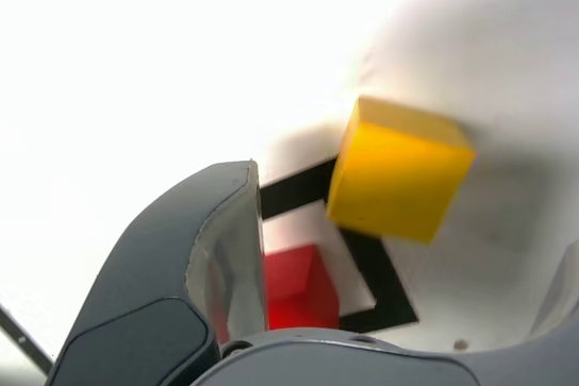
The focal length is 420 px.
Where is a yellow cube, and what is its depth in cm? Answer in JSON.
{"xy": [403, 161], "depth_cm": 14.3}
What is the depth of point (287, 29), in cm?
16.9
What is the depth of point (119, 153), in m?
0.215
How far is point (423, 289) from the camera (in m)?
0.214
